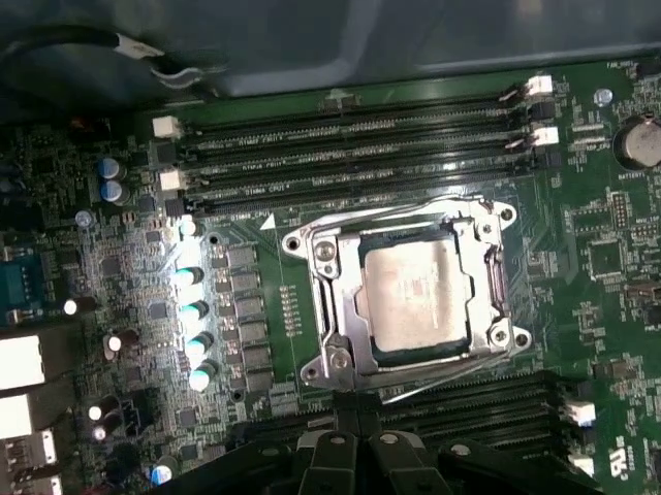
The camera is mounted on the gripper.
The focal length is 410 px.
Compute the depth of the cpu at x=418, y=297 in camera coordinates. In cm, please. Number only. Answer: 17.2
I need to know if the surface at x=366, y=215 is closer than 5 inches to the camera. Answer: no
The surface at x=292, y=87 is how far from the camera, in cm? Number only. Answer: 17.3
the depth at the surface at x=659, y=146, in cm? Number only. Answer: 18.1
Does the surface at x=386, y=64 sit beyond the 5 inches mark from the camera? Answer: yes
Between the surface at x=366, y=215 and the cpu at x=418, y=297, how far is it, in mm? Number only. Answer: 41
